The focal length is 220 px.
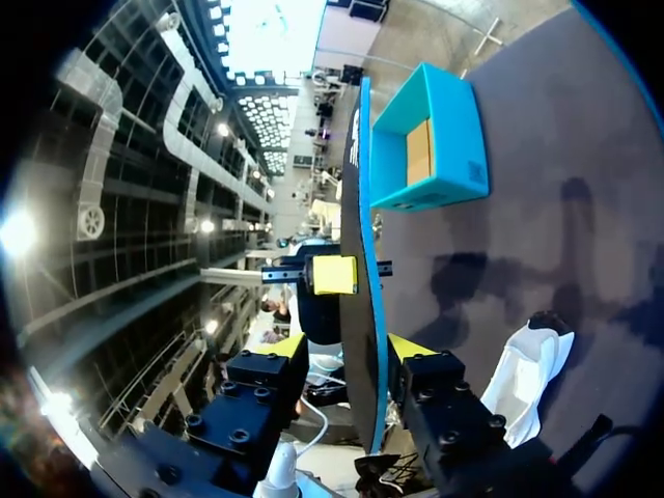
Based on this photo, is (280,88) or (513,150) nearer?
(513,150)

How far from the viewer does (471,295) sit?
0.405 metres

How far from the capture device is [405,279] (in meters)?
0.713

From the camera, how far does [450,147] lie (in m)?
0.329

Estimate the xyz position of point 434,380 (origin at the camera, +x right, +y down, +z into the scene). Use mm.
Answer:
(34, 49, 70)

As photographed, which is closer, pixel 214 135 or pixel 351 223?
pixel 351 223

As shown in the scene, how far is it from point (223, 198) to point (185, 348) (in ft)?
16.127

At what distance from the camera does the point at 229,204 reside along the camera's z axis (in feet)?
21.769

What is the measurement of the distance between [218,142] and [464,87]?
293.89 inches

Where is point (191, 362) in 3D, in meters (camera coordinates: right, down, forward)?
(-4.258, 2.949, 4.331)

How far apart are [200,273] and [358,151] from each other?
6933 mm

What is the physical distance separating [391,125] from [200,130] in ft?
22.081

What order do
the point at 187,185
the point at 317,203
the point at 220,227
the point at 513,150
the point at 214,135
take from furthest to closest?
the point at 220,227
the point at 214,135
the point at 187,185
the point at 317,203
the point at 513,150

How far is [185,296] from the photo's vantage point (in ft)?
15.483

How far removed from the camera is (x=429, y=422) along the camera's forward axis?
0.167 feet

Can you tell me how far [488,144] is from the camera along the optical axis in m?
0.343

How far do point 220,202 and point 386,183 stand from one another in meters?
7.319

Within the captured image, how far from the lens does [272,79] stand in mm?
5180

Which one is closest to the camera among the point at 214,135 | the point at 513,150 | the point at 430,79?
the point at 513,150

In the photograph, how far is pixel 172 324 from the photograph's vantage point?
4079 millimetres

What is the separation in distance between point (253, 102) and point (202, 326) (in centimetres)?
750.4

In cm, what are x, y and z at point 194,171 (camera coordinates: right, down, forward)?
(-420.6, -230.4, 464.9)

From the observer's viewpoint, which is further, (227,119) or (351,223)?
(227,119)
